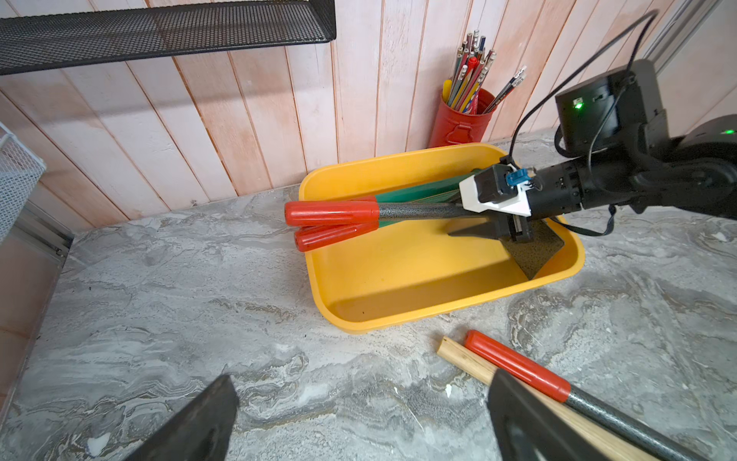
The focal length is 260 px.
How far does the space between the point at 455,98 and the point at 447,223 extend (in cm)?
18.4

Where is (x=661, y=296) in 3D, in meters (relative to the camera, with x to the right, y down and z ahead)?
(0.431, 0.080, 0.370)

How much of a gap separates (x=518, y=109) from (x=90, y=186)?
77.1 centimetres

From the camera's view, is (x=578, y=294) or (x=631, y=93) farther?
(x=578, y=294)

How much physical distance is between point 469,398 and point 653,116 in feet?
1.02

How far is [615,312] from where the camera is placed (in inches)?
14.01

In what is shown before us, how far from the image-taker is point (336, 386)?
0.986 ft

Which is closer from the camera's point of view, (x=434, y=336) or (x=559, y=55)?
(x=434, y=336)

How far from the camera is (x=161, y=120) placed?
36.4cm

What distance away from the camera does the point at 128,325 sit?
335mm

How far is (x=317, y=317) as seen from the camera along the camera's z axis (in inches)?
13.55

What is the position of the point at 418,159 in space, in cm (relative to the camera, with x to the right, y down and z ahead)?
(9.3, -11.8, 42.9)

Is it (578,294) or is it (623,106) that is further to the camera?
(578,294)

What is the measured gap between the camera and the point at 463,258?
1.292ft

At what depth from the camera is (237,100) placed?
377mm

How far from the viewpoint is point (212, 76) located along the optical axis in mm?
348

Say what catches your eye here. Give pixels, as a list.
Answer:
- small hoe [414,211]

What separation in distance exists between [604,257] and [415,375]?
0.35 m
